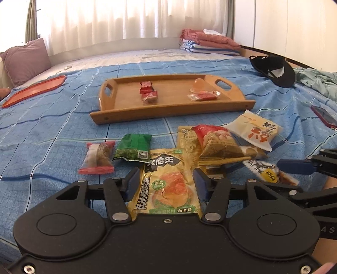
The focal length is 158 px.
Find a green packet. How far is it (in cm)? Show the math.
Location: (135, 147)
Opposite edges: (117, 145), (150, 148)
Size in the image = √((150 − 117)² + (148 − 145)²) = 33 px
Real size ≈ 4.7 cm
Depth = focal length × real size / size in the image = 158 × 4.7 / 33 = 22.5 cm
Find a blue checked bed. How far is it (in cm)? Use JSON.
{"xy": [53, 130], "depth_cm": 26.6}
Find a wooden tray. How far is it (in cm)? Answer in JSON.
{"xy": [172, 110], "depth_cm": 31.3}
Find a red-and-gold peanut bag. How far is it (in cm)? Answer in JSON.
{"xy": [214, 145], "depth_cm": 18.3}
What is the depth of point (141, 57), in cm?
105.7
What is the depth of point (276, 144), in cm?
23.9
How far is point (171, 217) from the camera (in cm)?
6.1
